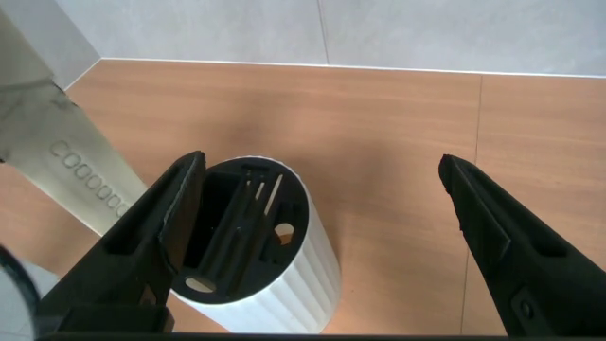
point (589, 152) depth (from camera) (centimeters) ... 49.2
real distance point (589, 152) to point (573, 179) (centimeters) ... 6.7
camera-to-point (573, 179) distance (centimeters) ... 46.9
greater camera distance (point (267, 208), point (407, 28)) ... point (407, 28)
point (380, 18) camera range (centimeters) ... 60.3
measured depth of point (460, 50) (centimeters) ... 59.7
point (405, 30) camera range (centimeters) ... 60.3
